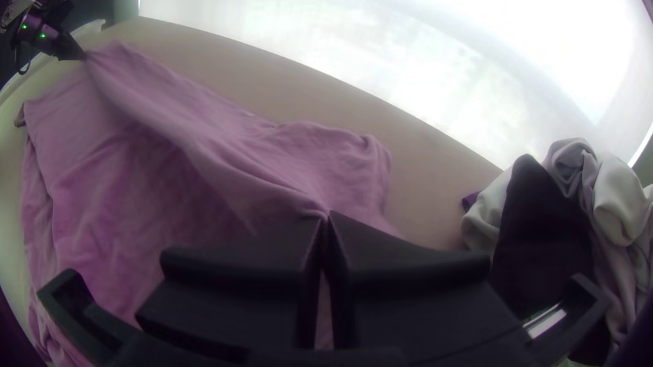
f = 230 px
depth of the t-shirt @ <156, 184> (cm): 15.0
proximity winner the spot at pixel <515, 113> vs the spot at pixel <503, 261>: spot at pixel <503, 261>
the spot at pixel <439, 52> camera range (cm): 38.1
the spot at pixel <430, 72> camera depth (cm): 40.8
camera range to the spot at pixel <173, 186> (cm): 15.4
the spot at pixel <137, 145> vs the spot at pixel <151, 202> farther: spot at pixel <137, 145>
